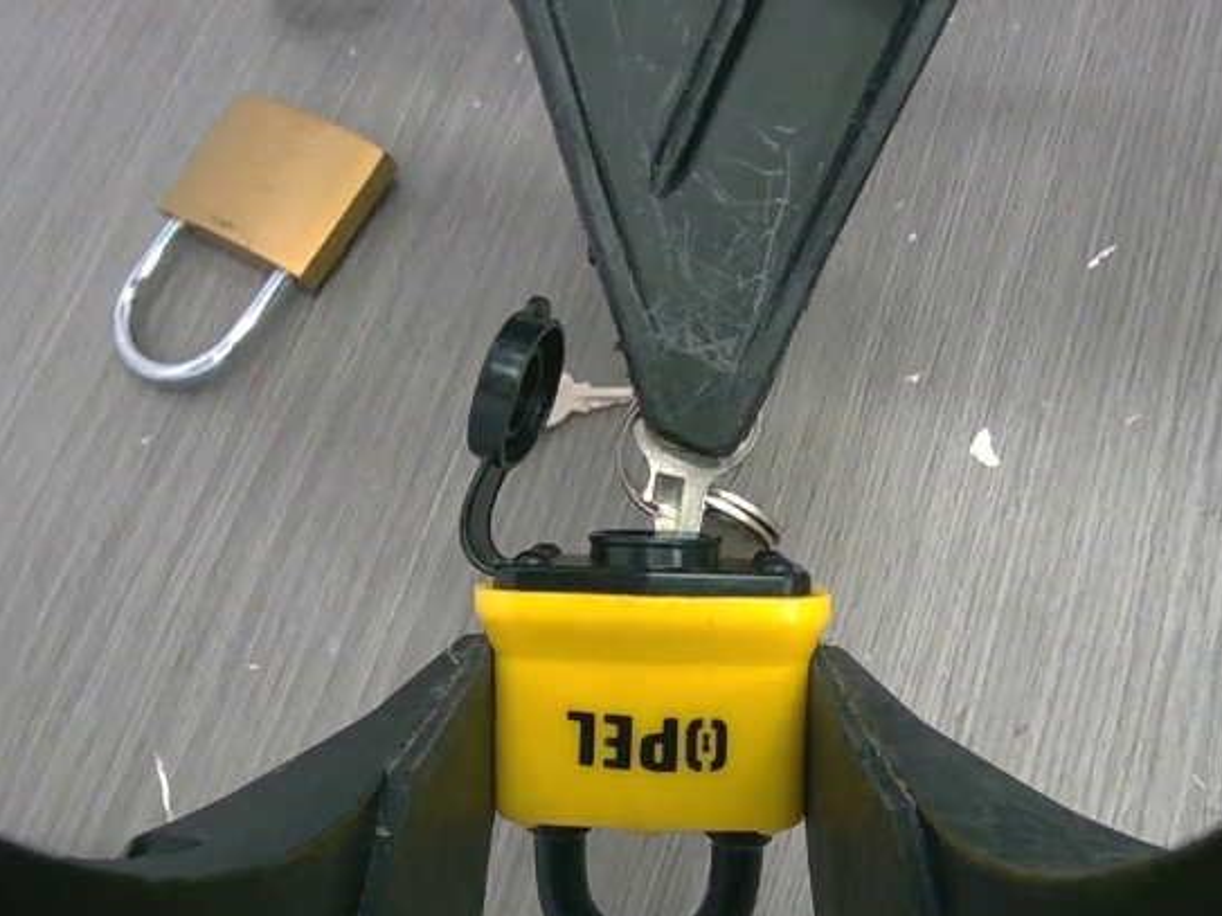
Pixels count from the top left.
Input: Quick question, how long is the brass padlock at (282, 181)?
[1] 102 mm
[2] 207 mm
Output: [1]
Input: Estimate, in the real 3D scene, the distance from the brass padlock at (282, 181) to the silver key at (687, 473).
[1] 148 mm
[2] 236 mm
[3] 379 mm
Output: [2]
